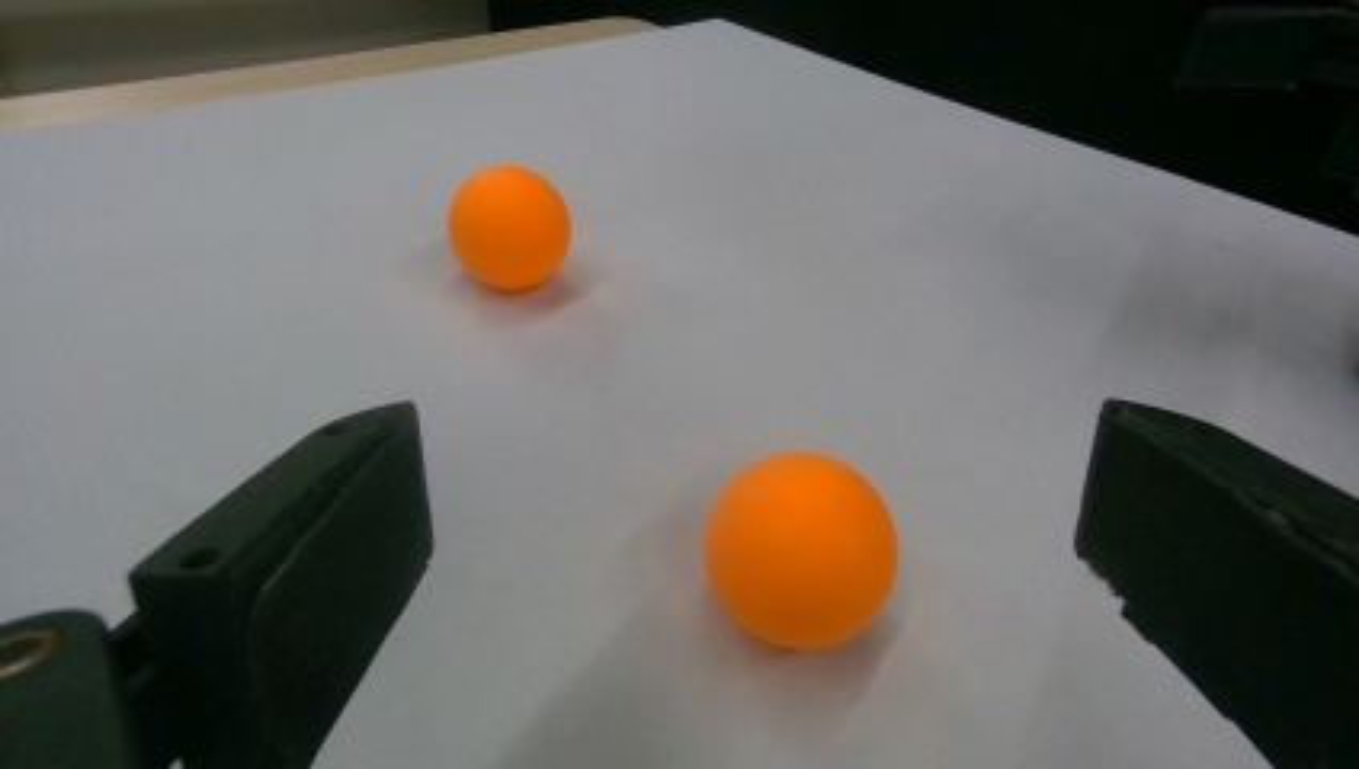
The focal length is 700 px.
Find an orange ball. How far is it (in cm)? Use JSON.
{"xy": [799, 546], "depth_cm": 13.0}
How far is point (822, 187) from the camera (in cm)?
33.9
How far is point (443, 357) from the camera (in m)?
0.211
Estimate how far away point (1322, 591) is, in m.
0.056
